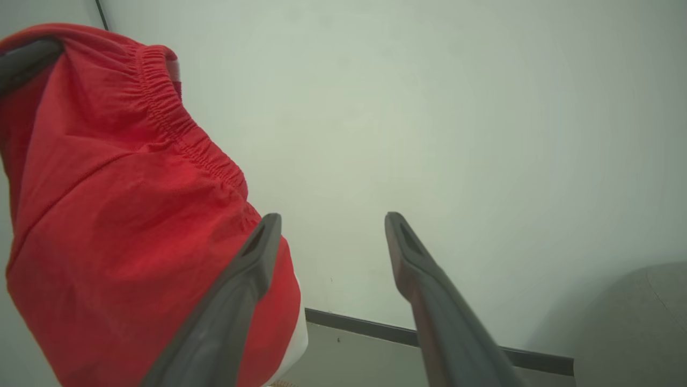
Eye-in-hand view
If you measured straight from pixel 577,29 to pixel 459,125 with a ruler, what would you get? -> Approximately 180 millimeters.
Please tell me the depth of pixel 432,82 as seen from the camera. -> 414 millimeters from the camera.
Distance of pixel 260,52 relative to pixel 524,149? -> About 501 millimeters apart.
